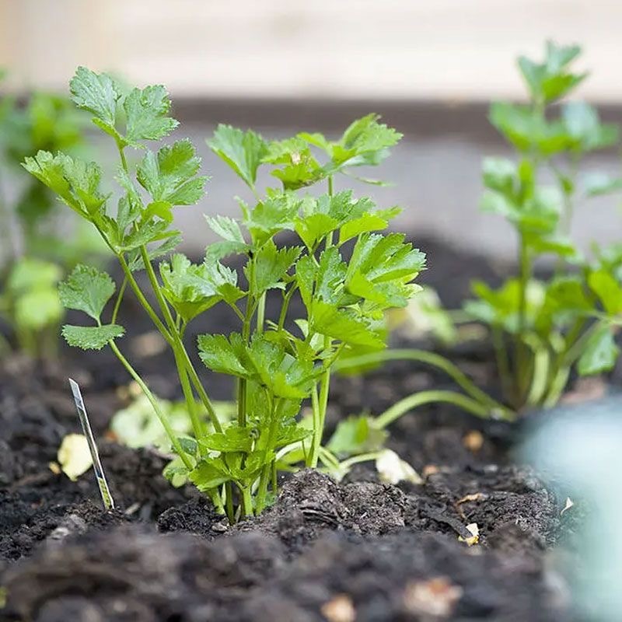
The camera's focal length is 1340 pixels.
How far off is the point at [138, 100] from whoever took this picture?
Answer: I'd say 0.611 meters.
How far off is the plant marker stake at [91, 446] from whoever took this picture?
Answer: I'd say 0.659 meters.
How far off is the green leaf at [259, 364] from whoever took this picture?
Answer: I'd say 0.596 meters.
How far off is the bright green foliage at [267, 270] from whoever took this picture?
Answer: I'd say 0.607 meters.
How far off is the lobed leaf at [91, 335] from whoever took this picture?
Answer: I'd say 0.612 meters.
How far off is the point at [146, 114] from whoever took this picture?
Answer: I'd say 0.611 meters.
